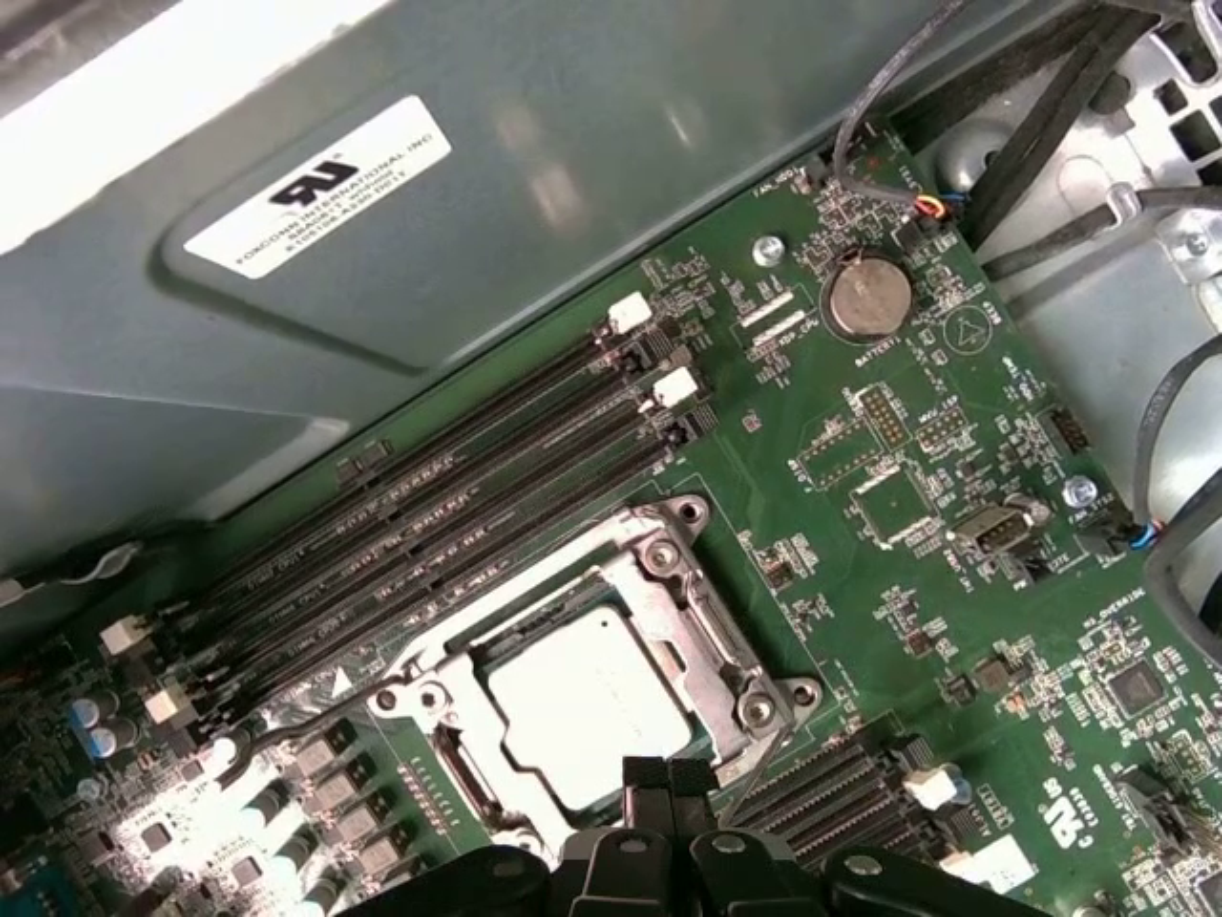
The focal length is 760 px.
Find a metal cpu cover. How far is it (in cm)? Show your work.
Location: (583, 663)
Edges: (454, 780), (728, 613)
Apparent size = √((728 - 454)² + (780 - 613)²) = 321 px
Real size ≈ 8.2 cm
Depth = focal length · real size / apparent size = 760 · 8.2 / 321 = 19.4 cm
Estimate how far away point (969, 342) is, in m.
0.192
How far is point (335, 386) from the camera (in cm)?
15.7
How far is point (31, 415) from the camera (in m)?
0.097
